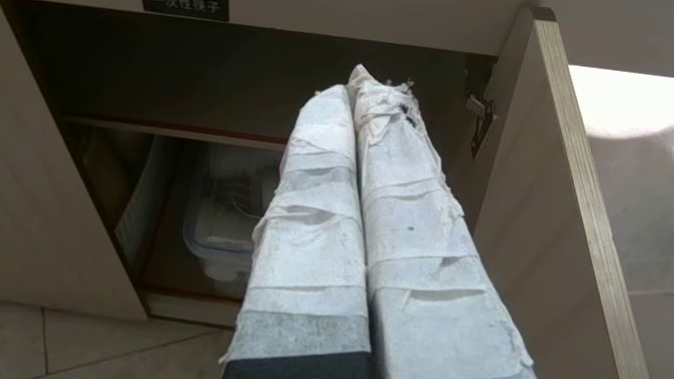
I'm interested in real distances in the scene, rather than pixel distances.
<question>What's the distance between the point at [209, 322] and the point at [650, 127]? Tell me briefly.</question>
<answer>Around 31.8 inches, point to point.</answer>
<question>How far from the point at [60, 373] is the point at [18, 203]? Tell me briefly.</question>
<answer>About 18.7 inches apart.</answer>
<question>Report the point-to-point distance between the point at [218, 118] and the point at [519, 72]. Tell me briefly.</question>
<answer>Around 18.5 inches.</answer>
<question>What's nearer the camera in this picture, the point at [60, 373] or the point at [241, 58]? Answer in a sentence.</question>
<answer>It's the point at [241, 58].</answer>
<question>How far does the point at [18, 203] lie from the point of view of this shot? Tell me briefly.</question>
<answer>About 30.5 inches.</answer>
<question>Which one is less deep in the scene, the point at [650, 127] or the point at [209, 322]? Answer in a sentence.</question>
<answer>That's the point at [650, 127].</answer>
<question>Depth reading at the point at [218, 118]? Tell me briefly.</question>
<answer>Approximately 32.3 inches.</answer>
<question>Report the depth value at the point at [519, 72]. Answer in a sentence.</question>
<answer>That's 17.3 inches.</answer>
